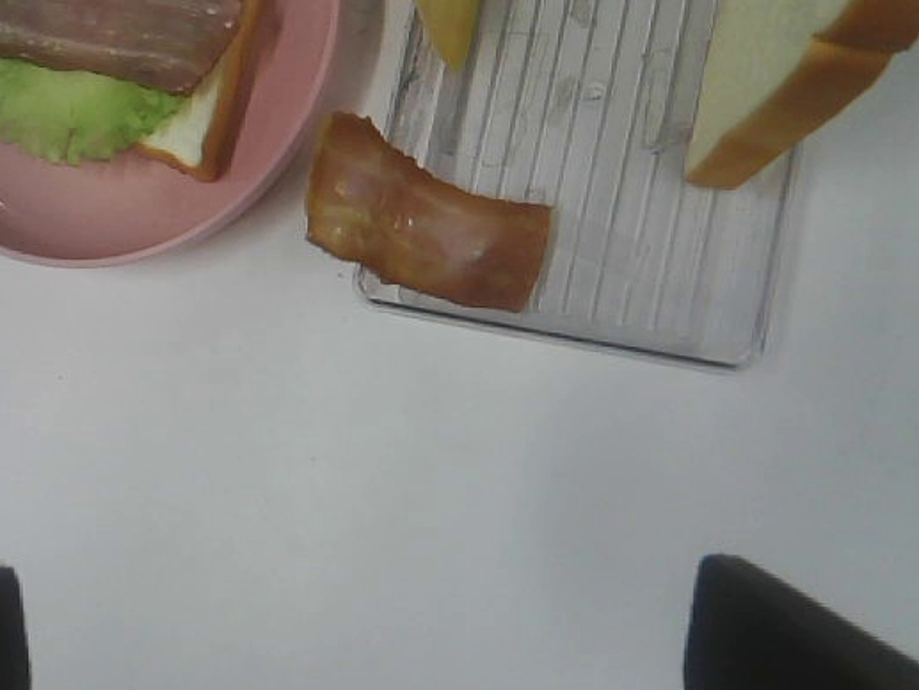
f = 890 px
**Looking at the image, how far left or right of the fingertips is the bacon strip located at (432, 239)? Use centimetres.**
3.6 centimetres right.

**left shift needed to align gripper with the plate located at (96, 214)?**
Yep.

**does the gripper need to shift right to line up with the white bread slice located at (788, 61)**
Yep.

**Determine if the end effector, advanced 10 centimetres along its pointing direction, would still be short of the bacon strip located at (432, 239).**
Yep.

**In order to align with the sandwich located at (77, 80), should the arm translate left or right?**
Left.

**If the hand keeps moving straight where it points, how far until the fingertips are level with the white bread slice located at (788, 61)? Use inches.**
Approximately 5.8 inches.

